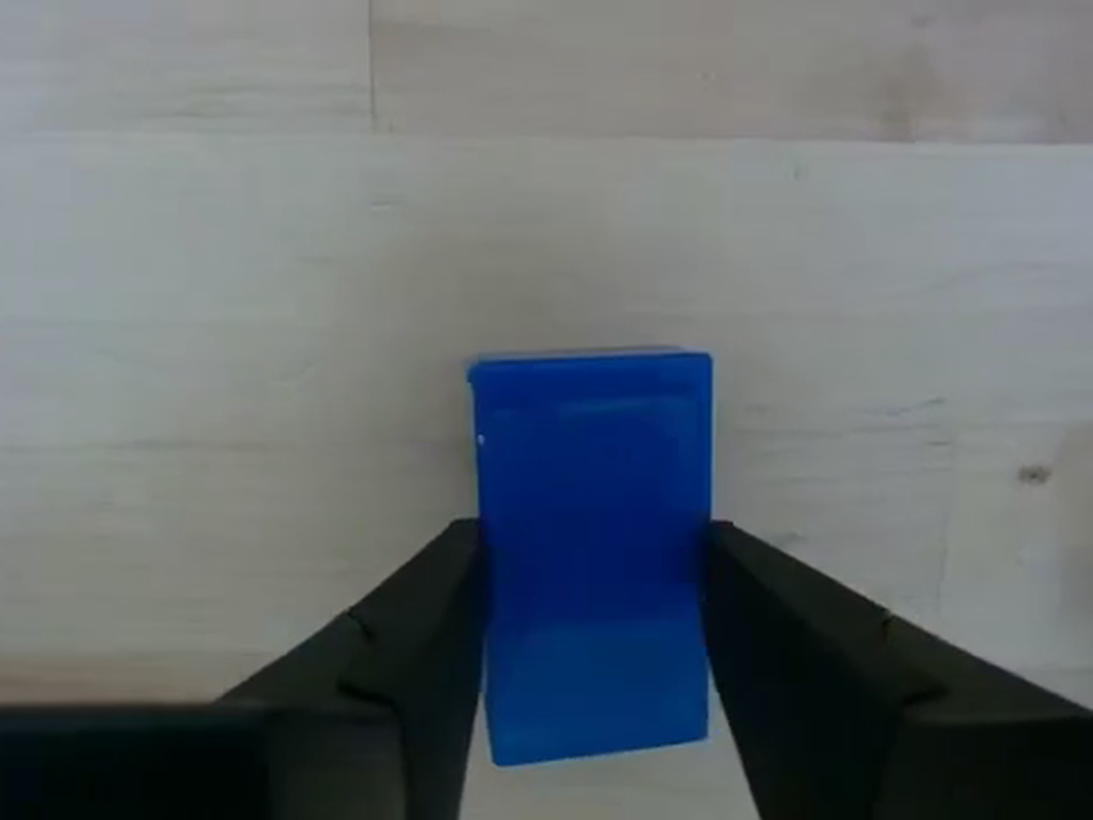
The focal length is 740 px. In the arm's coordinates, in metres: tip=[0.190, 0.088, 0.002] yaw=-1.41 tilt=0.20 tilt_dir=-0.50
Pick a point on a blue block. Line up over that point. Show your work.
Blue block: at (593, 547)
Where the gripper would land: (589, 547)
Gap right in the picture ~ -0.001 m
Gap up in the picture ~ 0.001 m
Picture right, in the arm's axes = (cos(yaw), sin(yaw)) = (cos(-1.41), sin(-1.41)) = (0.160, -0.987)
Picture up, in the arm's axes = (-sin(yaw), cos(yaw)) = (0.987, 0.160)
Move = gap right * picture right + gap up * picture up = -0.001 * (0.160, -0.987) + 0.001 * (0.987, 0.160) = (0.001, 0.001) m
Goal = tip + move = (0.190, 0.088) + (0.001, 0.001) = (0.191, 0.089) m
Distance to move = sqrt(0.001**2 + 0.001**2) = 0.001 m
Already lined up (within 0.02 m)? 0.001 < 0.02, so yes
